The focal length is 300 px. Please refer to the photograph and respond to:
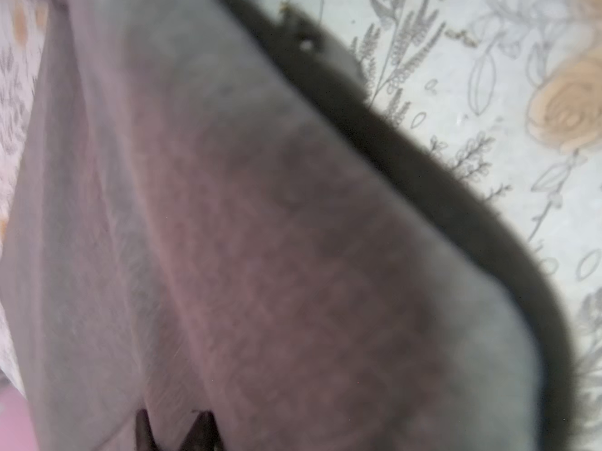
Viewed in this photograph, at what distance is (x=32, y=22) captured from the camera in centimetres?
25.5

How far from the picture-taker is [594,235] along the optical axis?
12.3cm

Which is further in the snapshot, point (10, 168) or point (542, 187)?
point (10, 168)

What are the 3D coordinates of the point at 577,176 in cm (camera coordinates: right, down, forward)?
(9.8, -1.6, 12.3)

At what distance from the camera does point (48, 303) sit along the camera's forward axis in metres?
0.197

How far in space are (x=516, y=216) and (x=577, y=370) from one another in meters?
0.062

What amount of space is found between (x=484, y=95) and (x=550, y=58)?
2.0 cm

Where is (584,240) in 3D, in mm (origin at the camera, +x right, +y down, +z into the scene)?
(103, 6, 124)

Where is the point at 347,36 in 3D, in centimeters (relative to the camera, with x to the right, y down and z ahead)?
(2.0, -8.0, 14.8)

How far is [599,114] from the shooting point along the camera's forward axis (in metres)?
0.118

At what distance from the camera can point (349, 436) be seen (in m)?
0.071

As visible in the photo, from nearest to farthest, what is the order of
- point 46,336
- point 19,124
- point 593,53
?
1. point 593,53
2. point 46,336
3. point 19,124

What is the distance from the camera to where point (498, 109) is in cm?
12.9

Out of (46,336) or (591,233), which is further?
(46,336)

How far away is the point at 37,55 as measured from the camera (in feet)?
0.851

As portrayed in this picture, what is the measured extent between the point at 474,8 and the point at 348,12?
0.163ft

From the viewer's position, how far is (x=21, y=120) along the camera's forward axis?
0.290 metres

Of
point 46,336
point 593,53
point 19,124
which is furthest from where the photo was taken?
point 19,124

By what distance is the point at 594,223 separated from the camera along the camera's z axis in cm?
12.2

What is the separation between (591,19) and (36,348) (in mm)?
365

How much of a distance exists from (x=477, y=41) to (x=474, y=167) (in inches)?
1.73

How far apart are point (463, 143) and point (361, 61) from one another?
0.056 meters
